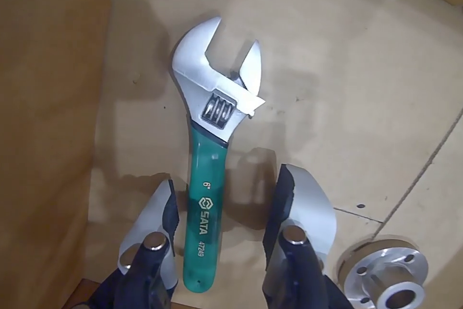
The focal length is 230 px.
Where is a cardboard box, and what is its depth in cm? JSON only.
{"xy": [14, 131], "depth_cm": 6.8}
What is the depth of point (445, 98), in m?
0.108
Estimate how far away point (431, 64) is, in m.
0.102
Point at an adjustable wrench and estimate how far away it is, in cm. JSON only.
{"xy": [215, 151], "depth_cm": 11.6}
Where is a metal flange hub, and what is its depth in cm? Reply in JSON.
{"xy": [385, 276], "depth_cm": 13.8}
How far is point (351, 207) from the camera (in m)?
0.136
